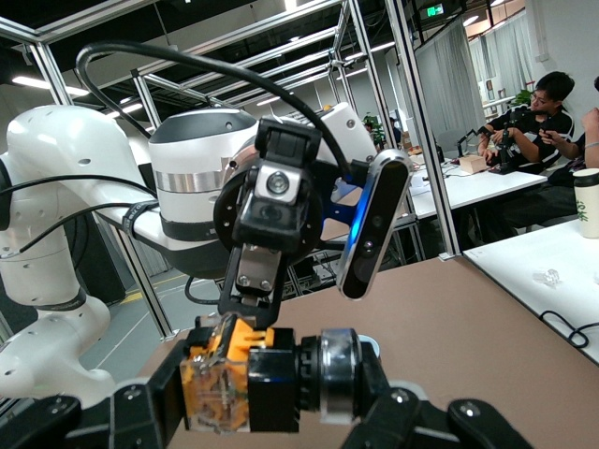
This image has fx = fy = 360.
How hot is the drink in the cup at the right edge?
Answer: Can't tell from the photo.
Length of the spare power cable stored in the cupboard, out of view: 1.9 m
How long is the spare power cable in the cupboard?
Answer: The spare power cable in the cupboard is 1.9 m long.
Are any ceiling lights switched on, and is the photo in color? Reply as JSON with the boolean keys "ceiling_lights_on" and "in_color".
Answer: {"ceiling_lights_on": true, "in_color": true}
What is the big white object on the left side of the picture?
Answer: It is a white robot arm with black cables running along it.
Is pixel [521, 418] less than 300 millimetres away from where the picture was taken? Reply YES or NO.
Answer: NO
